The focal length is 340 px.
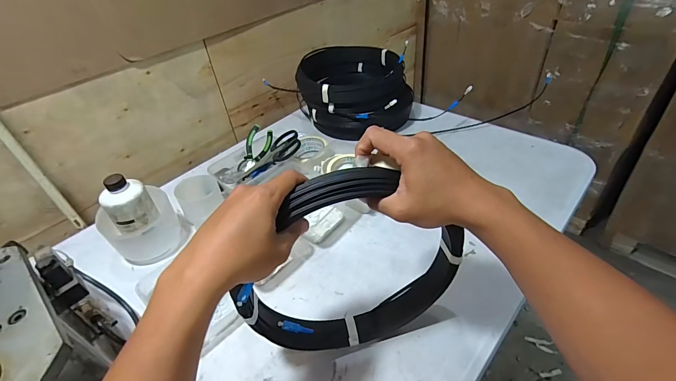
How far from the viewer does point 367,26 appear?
1288mm

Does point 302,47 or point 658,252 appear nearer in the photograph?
point 302,47

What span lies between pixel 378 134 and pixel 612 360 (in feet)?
0.860

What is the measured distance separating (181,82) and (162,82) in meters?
0.048

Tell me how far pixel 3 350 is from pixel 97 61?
0.619m

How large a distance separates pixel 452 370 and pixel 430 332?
5.7 centimetres

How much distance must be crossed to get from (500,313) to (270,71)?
90.3 centimetres

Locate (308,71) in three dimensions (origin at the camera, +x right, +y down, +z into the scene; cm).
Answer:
(-8.3, -33.7, 96.1)

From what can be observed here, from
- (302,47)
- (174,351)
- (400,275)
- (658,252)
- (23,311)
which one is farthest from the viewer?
(658,252)

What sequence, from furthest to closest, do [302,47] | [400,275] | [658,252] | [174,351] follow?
1. [658,252]
2. [302,47]
3. [400,275]
4. [174,351]

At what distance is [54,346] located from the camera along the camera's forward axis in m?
0.293

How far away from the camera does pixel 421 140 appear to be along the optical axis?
32.0cm

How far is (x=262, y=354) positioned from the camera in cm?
49.4

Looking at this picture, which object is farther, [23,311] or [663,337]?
[23,311]

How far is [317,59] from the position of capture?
959 millimetres

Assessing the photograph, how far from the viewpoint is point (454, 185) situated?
0.311 metres

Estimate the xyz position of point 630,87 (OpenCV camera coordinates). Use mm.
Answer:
(912, -320, 1071)

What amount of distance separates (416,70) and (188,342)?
160.0cm

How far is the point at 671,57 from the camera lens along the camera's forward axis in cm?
96.7

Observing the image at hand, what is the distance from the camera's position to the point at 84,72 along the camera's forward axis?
0.705 meters

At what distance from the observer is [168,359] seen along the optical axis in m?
0.236

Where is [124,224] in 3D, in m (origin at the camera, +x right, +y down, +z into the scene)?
(-0.366, 0.059, 0.582)

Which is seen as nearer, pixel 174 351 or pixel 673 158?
pixel 174 351
